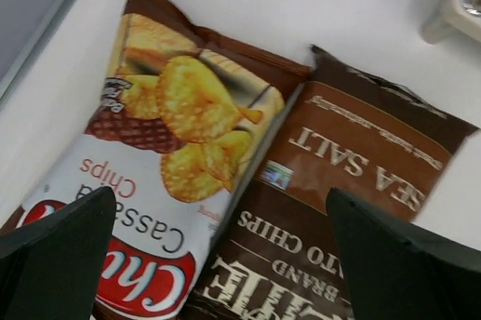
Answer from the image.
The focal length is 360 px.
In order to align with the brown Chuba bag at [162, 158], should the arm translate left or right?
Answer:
left
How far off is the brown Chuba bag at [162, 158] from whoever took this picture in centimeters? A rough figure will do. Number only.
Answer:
26
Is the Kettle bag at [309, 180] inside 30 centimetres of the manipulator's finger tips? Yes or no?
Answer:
yes
